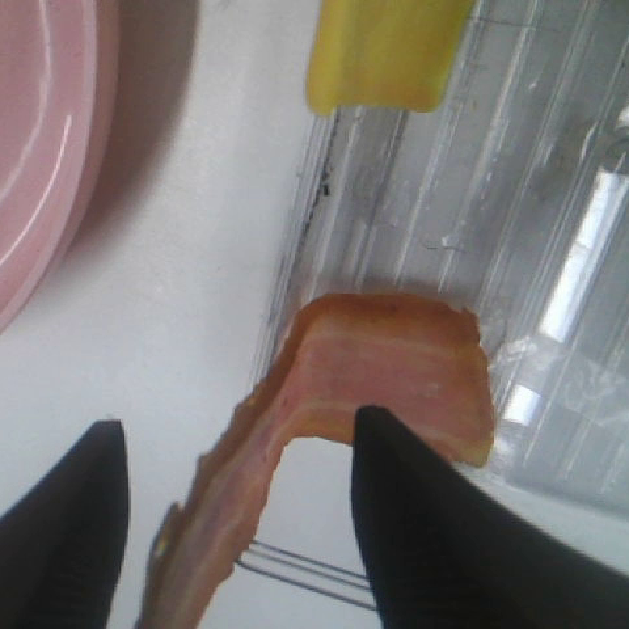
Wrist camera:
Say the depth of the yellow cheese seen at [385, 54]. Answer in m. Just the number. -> 0.121
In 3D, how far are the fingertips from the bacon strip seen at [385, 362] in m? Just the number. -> 0.066
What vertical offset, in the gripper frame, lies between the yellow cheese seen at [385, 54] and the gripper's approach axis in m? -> 0.070 up
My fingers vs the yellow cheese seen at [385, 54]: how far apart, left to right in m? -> 0.029 right
